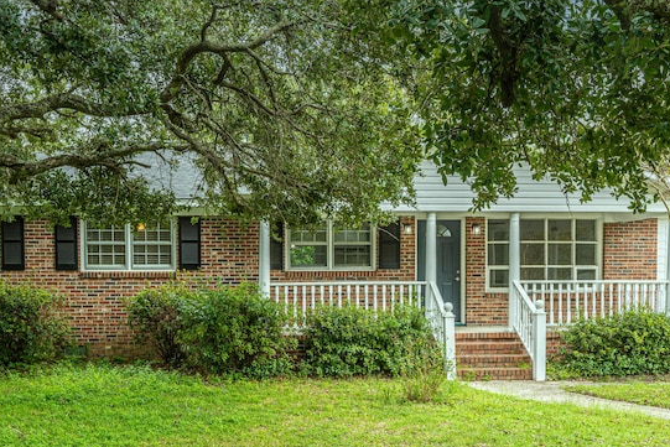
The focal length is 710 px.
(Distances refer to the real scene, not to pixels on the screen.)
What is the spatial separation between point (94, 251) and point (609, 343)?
965cm

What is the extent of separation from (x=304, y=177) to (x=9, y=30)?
3351 mm

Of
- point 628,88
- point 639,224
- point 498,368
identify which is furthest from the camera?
point 639,224

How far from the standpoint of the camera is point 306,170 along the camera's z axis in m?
8.10

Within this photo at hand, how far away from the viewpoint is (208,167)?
901 centimetres

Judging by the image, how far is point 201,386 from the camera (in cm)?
1011

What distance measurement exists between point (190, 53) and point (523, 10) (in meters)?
3.78

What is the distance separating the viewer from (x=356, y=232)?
1456cm

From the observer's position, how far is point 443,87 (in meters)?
5.34

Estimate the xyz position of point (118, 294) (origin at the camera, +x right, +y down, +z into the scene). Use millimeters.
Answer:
(-4175, 1363, 13365)

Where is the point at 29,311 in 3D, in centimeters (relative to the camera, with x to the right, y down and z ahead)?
(-513, 148, 1159)

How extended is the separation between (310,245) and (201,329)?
3.92 metres

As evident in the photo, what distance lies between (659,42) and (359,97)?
4.68 metres

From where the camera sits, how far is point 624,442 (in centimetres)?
744

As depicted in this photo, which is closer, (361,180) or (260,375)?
(361,180)

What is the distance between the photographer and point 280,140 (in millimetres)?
7841

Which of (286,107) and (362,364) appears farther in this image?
(362,364)

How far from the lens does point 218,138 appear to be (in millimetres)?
8308

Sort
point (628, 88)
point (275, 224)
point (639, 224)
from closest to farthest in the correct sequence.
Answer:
point (628, 88), point (275, 224), point (639, 224)

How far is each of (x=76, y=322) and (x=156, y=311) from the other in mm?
2290

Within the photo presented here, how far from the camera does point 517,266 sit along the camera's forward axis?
44.6 ft

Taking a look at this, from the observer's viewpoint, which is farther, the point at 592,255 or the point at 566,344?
the point at 592,255

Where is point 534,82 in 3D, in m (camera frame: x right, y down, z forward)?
(1.23, -0.87, 4.46)
